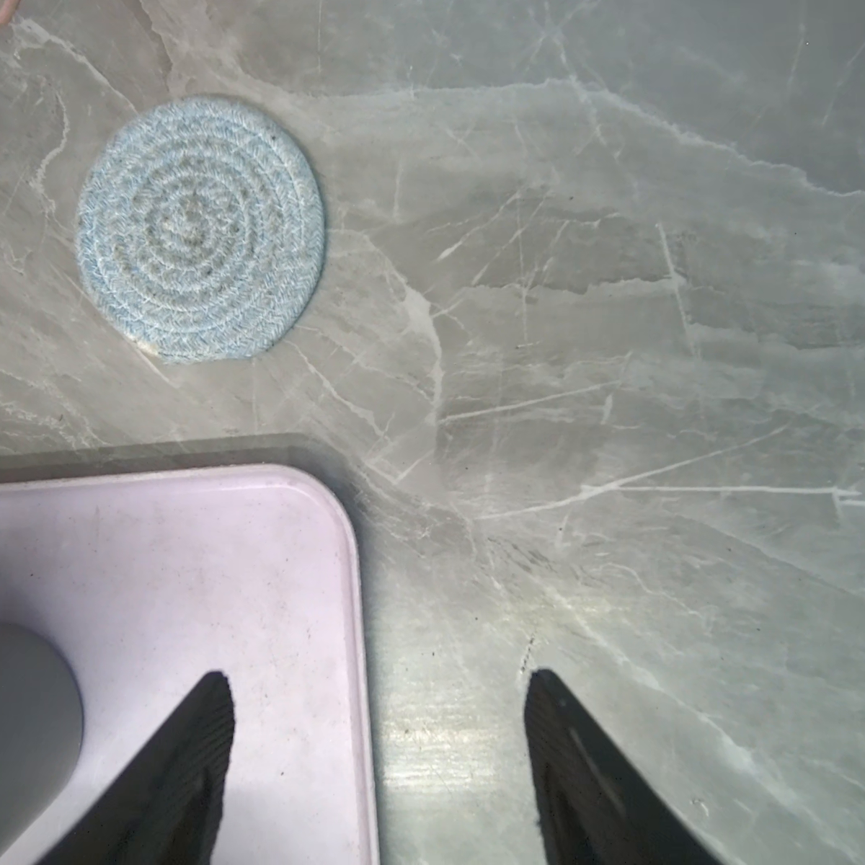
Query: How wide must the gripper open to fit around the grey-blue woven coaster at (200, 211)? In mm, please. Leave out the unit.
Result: 106
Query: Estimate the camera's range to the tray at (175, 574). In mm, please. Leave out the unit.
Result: 199
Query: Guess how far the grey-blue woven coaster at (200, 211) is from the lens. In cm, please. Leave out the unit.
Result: 20.2
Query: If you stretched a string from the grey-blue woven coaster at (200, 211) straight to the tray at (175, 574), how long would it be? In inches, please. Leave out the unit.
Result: 5.5
